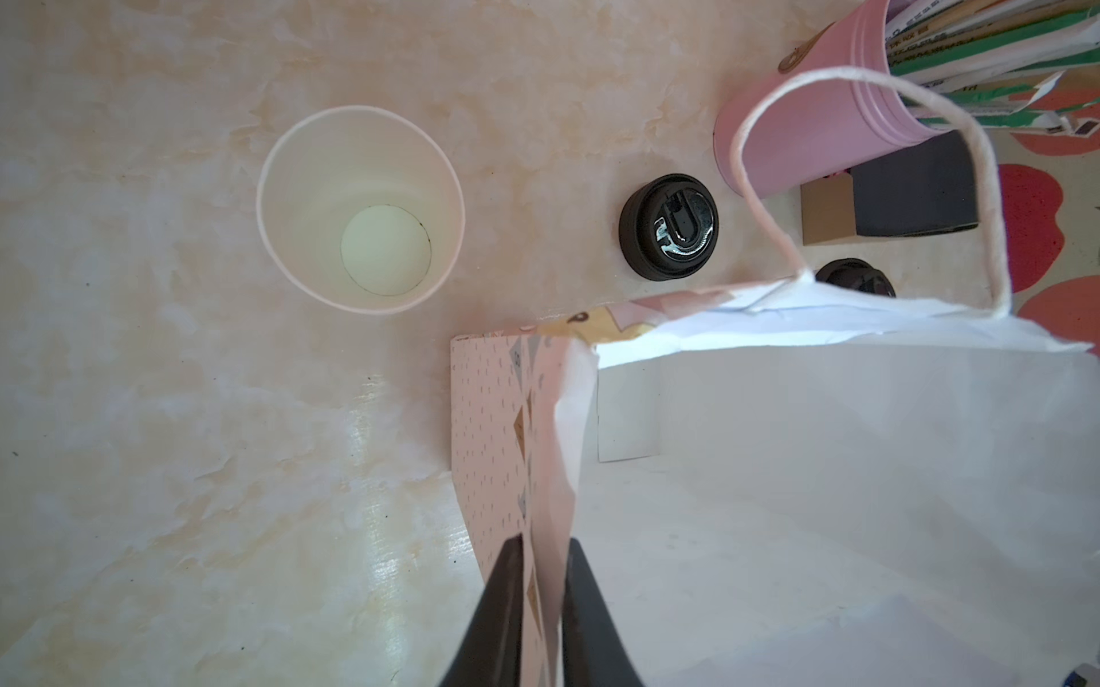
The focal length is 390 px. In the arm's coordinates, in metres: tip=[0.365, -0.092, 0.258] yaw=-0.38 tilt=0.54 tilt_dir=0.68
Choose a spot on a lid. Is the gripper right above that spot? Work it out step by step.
Lid: pixel (670, 216)
Going straight down, the gripper lands at: (537, 558)
Gap right in the image ≈ 0.184 m
Gap up in the image ≈ 0.150 m
Image right, in the arm's axes = (cos(yaw), sin(yaw)) = (cos(-0.38), sin(-0.38)) = (0.929, -0.371)
Image up, in the arm's axes = (-sin(yaw), cos(yaw)) = (0.371, 0.929)
Move = gap right * image right + gap up * image up = 0.184 * (0.929, -0.371) + 0.150 * (0.371, 0.929) = (0.227, 0.071) m
Goal = tip + move = (0.365, -0.092) + (0.227, 0.071) = (0.592, -0.021) m
Distance to move = sqrt(0.227^2 + 0.071^2) = 0.238 m
Lined up (within 0.02 m)? 0.238 >= 0.02, so no
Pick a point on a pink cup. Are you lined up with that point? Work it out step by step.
Pink cup: pixel (834, 125)
Going straight down, the gripper lands at: (537, 558)
Gap right in the image ≈ 0.282 m
Gap up in the image ≈ 0.205 m
Image right, in the arm's axes = (cos(yaw), sin(yaw)) = (cos(-0.38), sin(-0.38)) = (0.929, -0.371)
Image up, in the arm's axes = (-sin(yaw), cos(yaw)) = (0.371, 0.929)
Move = gap right * image right + gap up * image up = 0.282 * (0.929, -0.371) + 0.205 * (0.371, 0.929) = (0.338, 0.086) m
Goal = tip + move = (0.365, -0.092) + (0.338, 0.086) = (0.703, -0.006) m
Distance to move = sqrt(0.338^2 + 0.086^2) = 0.349 m
Lined up (within 0.02 m)? 0.349 >= 0.02, so no
